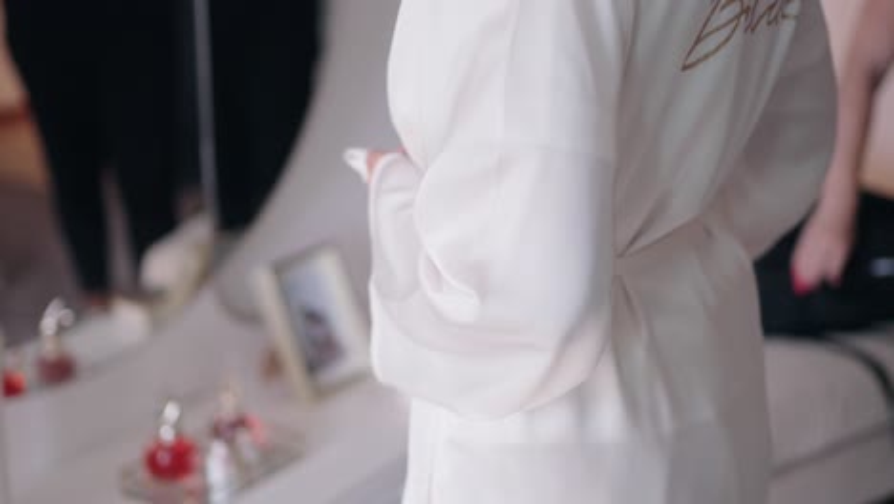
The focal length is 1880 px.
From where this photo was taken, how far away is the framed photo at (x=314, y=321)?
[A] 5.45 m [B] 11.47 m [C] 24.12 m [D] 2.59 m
[D]
